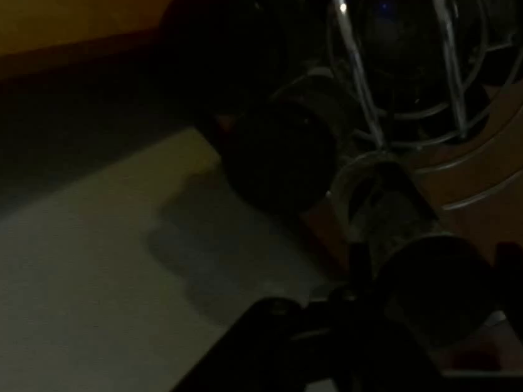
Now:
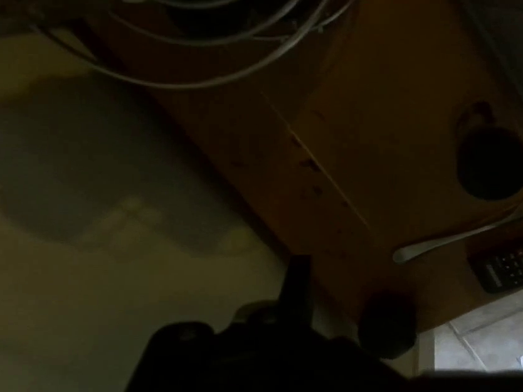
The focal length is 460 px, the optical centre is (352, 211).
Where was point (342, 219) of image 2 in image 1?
hidden
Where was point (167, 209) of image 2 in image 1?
[288, 286]
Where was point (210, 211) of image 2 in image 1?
[316, 284]
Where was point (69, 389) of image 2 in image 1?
out of view
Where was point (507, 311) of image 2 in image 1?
out of view
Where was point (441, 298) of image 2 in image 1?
out of view
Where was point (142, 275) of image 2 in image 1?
hidden
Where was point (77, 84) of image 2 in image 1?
[212, 178]
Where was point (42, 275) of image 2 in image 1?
hidden
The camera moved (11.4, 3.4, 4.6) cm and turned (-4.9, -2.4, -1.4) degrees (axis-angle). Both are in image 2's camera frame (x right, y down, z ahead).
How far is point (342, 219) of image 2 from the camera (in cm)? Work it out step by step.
In image 1: hidden, so can't triangulate
Estimated depth ≈ 42.4 cm
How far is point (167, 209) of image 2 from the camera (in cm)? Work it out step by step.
In image 1: (288, 286)
Lens distortion: small
Without the rotation = (288, 286) rotated by (4.9, 2.4, 1.4) degrees = (307, 244)
Parallax in x = 307 - 167 = 140 px
Pixels from centre = 307 - 352 = -45 px
Depth = (focal length · move right - pixels from centre · move ahead) / parallax = (460 · 11.4 - (-45) · 4.6) / 140 = (5244 - (-207)) / 140 = 5451 / 140 = 38.9 cm
